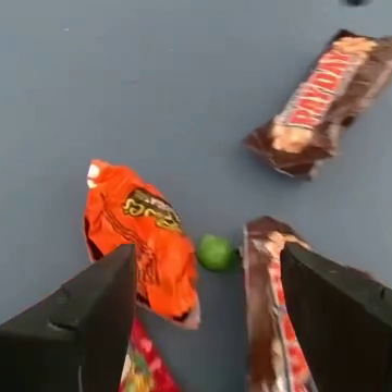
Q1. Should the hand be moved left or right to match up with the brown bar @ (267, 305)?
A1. right

